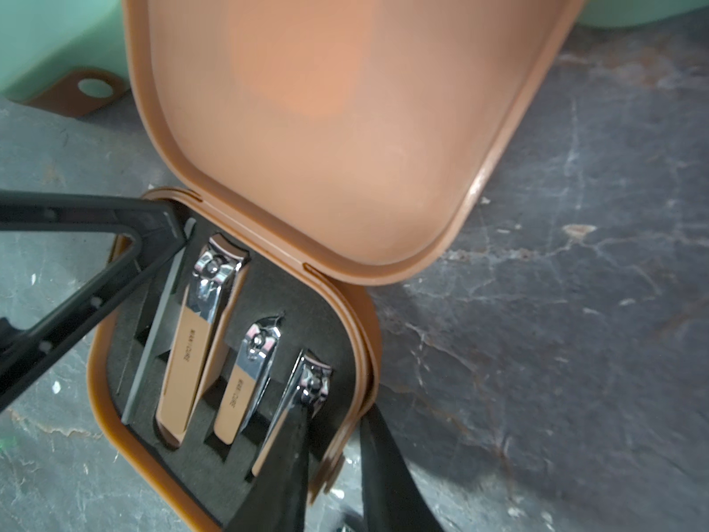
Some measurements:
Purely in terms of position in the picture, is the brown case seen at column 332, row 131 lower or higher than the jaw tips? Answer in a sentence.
In the picture, the brown case seen at column 332, row 131 appears higher than the jaw tips.
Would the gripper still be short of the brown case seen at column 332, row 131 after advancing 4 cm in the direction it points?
no
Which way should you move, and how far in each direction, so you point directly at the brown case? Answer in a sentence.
To aim the arm at the brown case, jog it 0.2 cm to the left and 8.0 cm up.
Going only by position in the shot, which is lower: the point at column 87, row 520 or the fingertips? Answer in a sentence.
The point at column 87, row 520 is lower in the shot.
